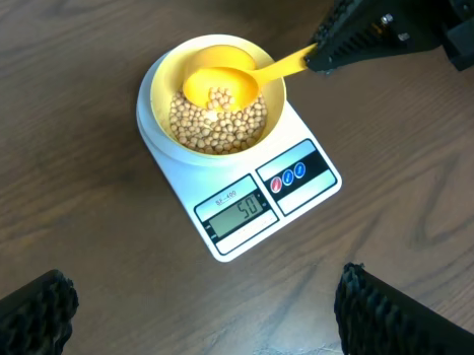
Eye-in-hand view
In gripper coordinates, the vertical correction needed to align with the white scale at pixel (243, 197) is 93 mm down.
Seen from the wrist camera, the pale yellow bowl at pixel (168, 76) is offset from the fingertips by 35 mm to the left.
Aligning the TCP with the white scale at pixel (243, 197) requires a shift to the right.
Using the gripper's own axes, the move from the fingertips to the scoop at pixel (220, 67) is 12 mm to the right, 33 mm up and 201 mm forward.
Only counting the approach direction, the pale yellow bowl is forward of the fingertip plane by 246 mm.
